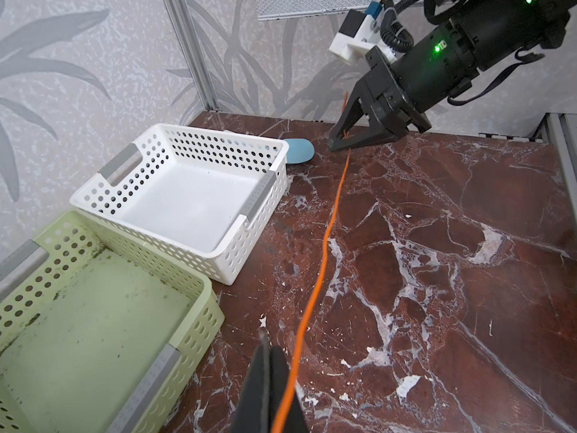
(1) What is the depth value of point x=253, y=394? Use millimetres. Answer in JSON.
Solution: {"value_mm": 70}
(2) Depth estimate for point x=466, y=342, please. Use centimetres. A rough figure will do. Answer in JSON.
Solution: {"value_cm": 28}
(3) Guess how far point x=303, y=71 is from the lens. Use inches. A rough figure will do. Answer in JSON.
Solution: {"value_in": 23}
